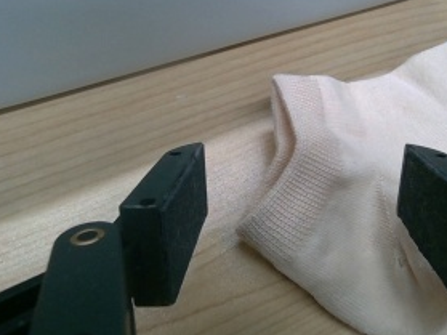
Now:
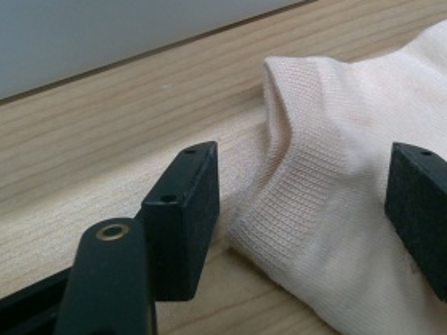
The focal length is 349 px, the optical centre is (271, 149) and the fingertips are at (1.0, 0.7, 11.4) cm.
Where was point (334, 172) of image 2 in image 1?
[332, 175]
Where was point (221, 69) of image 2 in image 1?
[231, 83]
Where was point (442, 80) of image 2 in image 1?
[427, 101]
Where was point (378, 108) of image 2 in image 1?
[372, 122]
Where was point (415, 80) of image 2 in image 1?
[404, 100]
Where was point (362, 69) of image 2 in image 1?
[358, 88]
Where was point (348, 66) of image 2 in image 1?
[345, 85]
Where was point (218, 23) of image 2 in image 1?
[227, 41]
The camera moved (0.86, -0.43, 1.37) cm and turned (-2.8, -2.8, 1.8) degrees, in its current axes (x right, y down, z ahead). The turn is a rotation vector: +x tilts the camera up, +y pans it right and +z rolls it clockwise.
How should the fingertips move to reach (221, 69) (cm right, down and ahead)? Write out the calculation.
In image 1: (231, 83)
Lens distortion: small
Without the rotation = (231, 83) rotated by (2.8, 2.8, -1.8) degrees = (246, 67)
Disparity in x = 246 - 221 = 25 px
Pixels from centre = 246 - 271 = -25 px
Depth = (focal length · move right - pixels from centre · move ahead) / disparity = (349 · 0.86 - (-25) · 1.37) / 25 = (300.14 - (-34.25)) / 25 = 334.39 / 25 = 13.4 cm
Right of the camera = (x - centre x) · depth / focal length = (221 - 271) · 13.4 / 349 = -1.9 cm
Down from the camera = (y - centre y) · depth / focal length = (69 - 149) · 13.4 / 349 = -3.1 cm
From the fingertips = (right, down, depth) - fingertips = (-1.9, -3.1, 13.4) - (1.0, 0.7, 11.4) = (-2.9, -3.8, 2.0) cm
Would the fingertips close on that exact spot? no
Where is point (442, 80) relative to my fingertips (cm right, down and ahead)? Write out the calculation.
In image 1: (427, 101)
Lens distortion: small
Without the rotation = (427, 101) rotated by (2.8, 2.8, -1.8) degrees = (447, 77)
Disparity in x = 447 - 442 = 5 px, too small to triangulate
Depth by eye ≈ 13.1 cm
Right of the camera = (x - centre x) · depth / focal length = (442 - 271) · 13.1 / 349 = 6.4 cm
Down from the camera = (y - centre y) · depth / focal length = (80 - 149) · 13.1 / 349 = -2.6 cm
From the fingertips = (right, down, depth) - fingertips = (6.4, -2.6, 13.1) - (1.0, 0.7, 11.4) = (5.4, -3.3, 1.7) cm
Would the fingertips close on that exact spot? no
